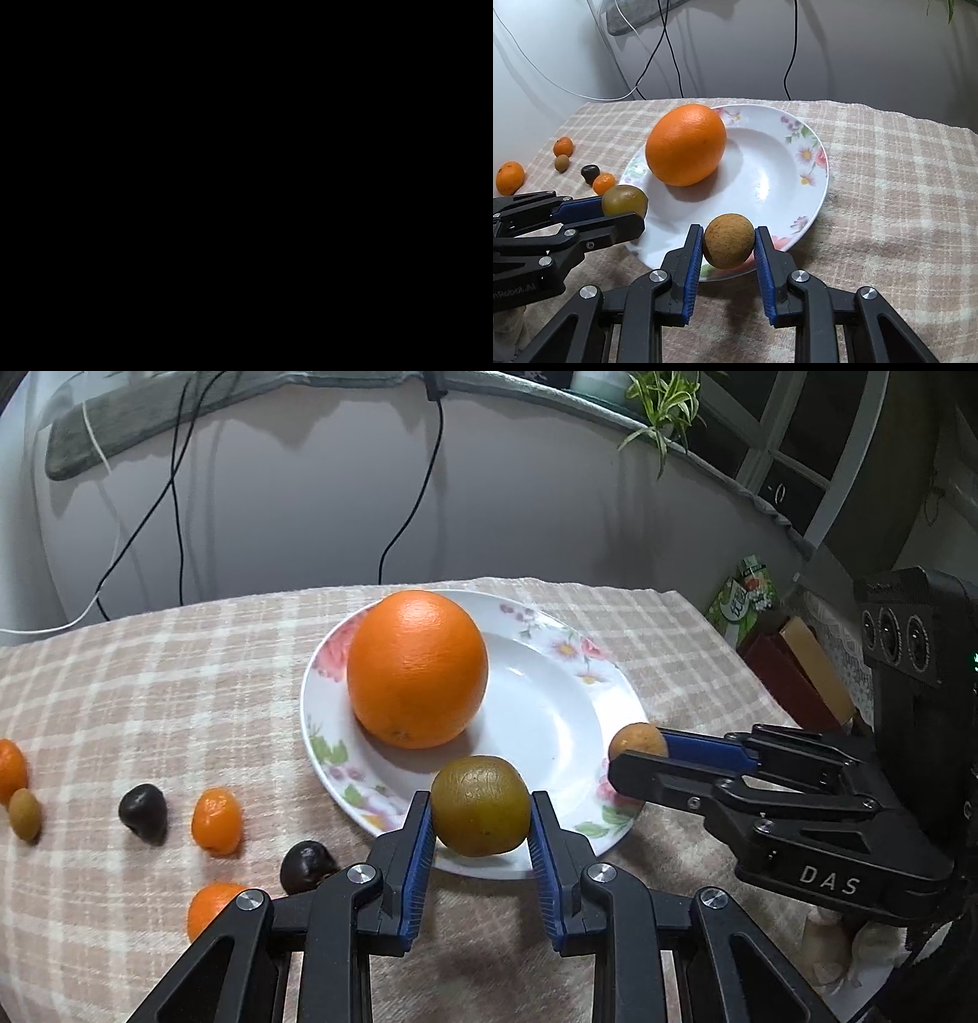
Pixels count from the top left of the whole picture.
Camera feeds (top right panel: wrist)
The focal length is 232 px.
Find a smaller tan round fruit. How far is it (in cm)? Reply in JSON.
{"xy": [728, 240], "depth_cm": 10.8}
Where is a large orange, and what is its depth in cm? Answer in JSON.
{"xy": [685, 145], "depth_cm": 17.2}
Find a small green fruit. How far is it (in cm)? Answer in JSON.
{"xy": [562, 162], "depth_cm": 29.7}
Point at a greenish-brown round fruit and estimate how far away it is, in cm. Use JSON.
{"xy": [625, 200], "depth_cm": 14.2}
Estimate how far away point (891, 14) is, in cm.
22.5
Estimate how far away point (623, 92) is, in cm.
61.0
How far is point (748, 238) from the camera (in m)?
0.111
